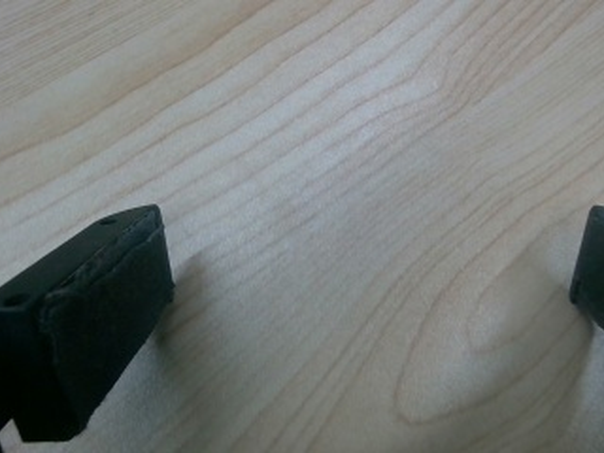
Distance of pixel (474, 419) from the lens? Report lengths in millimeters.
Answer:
87
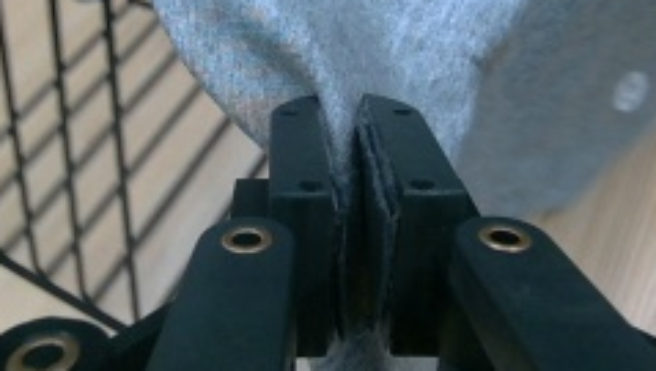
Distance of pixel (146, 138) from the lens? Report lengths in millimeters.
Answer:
329
